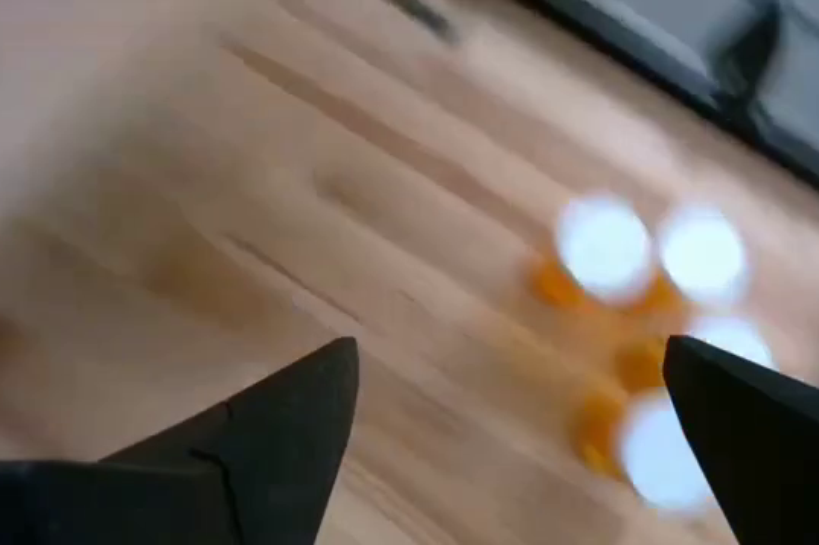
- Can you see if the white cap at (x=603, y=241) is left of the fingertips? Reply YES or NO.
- NO
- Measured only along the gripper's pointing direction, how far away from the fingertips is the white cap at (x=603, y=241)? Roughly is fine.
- 12 centimetres
